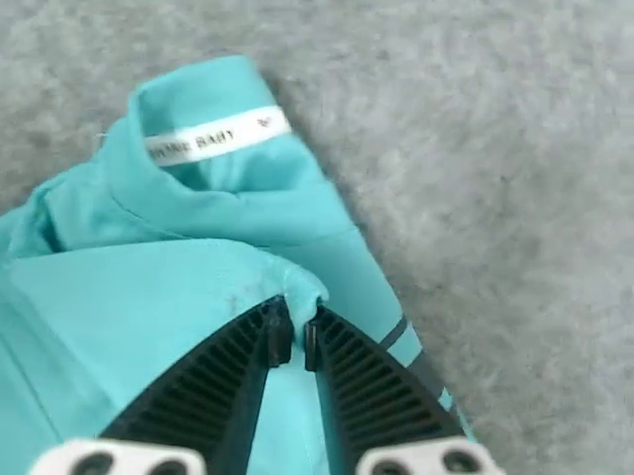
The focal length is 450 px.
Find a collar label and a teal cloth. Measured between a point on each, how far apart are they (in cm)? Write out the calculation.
Collar label: at (213, 135), depth ≈ 15.6 cm
Teal cloth: at (179, 287), depth ≈ 15.4 cm
Difference across the image ≈ 5.4 cm
Depth difference = 15.6 − 15.4 = 0.2 cm
Distance = √(difference across the image² + depth difference²) = √(5.4² + 0.2²) = 5.4 cm
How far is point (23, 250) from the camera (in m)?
0.156
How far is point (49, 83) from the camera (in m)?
0.161
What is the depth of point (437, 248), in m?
0.189
